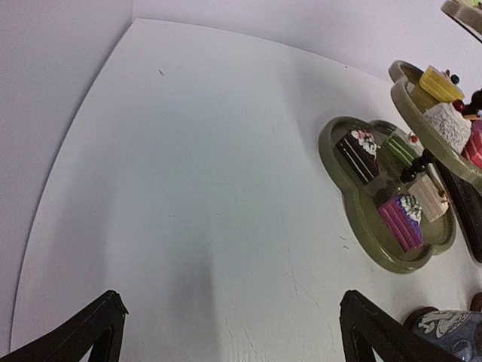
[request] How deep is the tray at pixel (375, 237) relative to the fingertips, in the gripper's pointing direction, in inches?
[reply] Estimated 5.5 in.
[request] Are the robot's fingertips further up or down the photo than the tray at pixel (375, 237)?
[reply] The robot's fingertips are further down in the photo.
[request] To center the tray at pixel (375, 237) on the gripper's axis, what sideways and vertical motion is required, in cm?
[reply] Go 16.2 cm right and 8.5 cm down.
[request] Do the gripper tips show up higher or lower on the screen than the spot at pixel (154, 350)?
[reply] In the picture, the gripper tips appear higher than the spot at pixel (154, 350).
